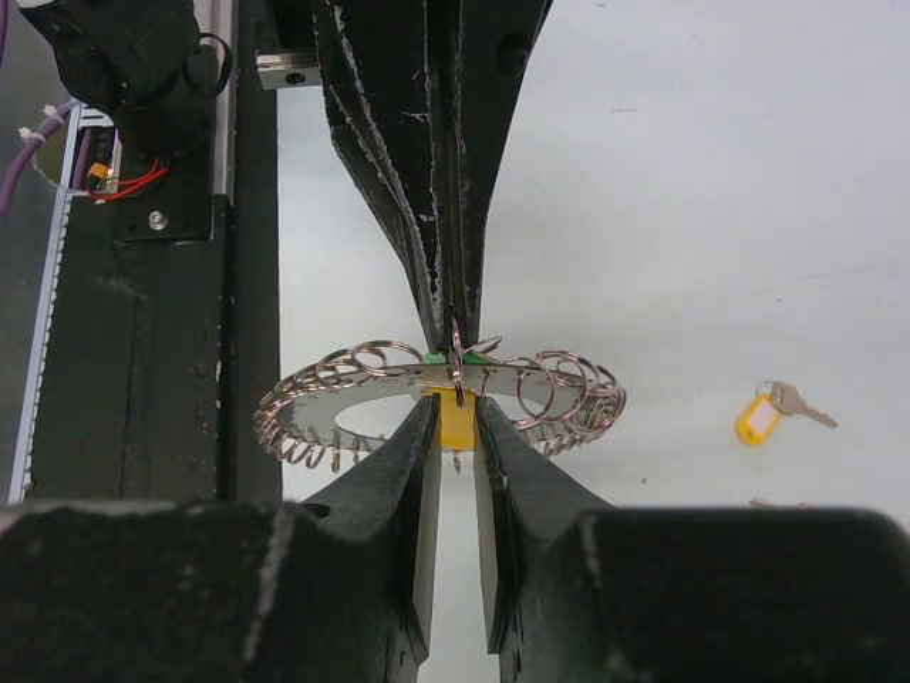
[request] Where's the yellow tag seen at (759,419) relative to the claw, left or right? Reply in plain English.
[reply] To reach the yellow tag seen at (759,419), the hand has to go right.
[request] Along the gripper's pointing direction, would the yellow tag seen at (759,419) lie beyond a 10 centimetres advance?
[reply] Yes
